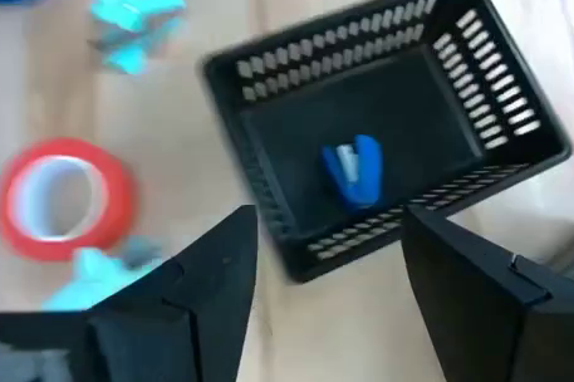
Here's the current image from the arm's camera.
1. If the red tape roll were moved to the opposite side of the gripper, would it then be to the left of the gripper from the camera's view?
no
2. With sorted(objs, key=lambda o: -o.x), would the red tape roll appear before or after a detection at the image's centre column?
after
